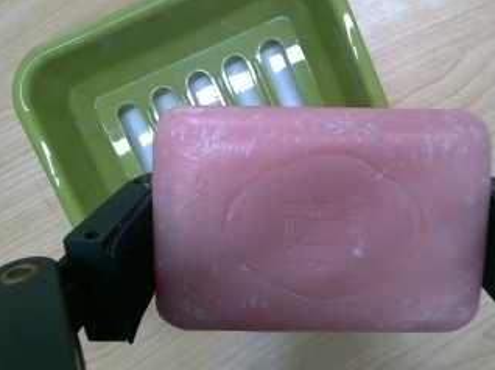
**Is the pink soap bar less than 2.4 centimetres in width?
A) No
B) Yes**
A

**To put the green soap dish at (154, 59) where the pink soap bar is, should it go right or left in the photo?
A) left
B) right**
B

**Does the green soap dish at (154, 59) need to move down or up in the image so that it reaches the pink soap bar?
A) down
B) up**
A

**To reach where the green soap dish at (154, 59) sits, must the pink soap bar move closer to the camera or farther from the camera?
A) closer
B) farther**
B

